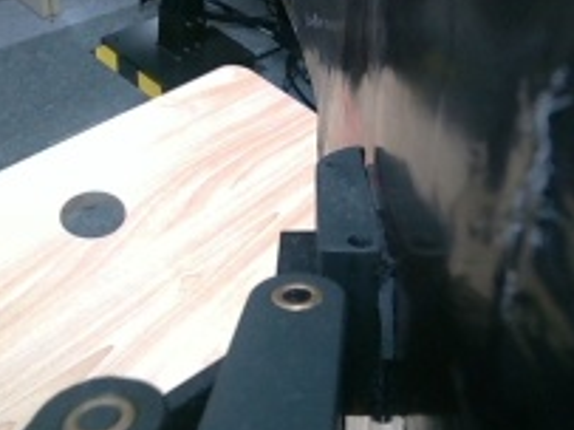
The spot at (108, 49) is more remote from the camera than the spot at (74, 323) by 1171 millimetres.
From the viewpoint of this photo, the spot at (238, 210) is 527 millimetres away.
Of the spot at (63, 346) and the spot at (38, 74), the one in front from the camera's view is the spot at (63, 346).
